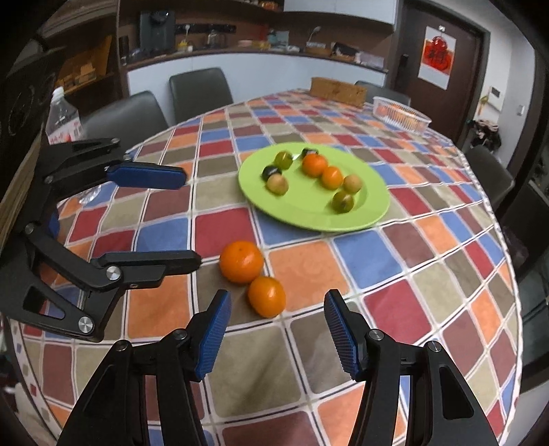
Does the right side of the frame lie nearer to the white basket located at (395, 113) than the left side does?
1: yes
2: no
1

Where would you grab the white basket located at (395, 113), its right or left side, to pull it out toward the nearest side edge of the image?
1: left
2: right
2

